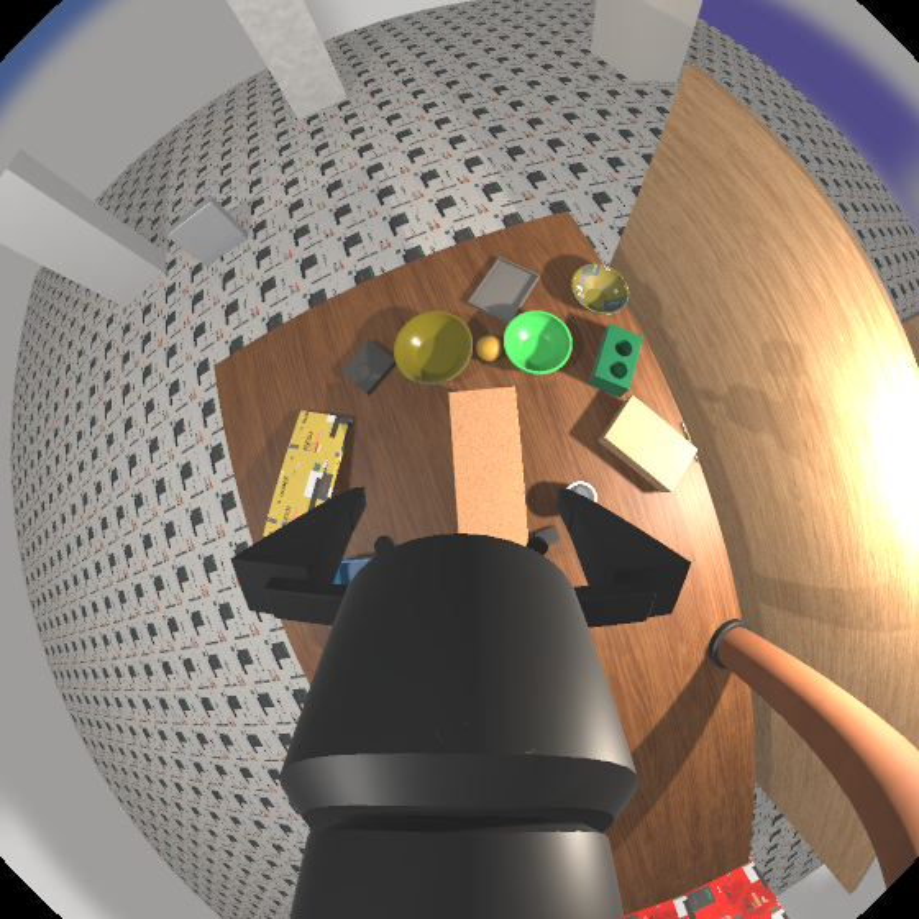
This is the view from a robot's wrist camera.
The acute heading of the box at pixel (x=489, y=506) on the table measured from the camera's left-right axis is 86°.
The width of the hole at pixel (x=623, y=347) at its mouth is 1.1 in.
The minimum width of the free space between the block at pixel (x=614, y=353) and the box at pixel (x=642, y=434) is 0.4 in.
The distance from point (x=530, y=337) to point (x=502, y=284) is 4.3 in.
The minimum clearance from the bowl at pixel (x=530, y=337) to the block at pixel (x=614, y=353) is 1.7 in.
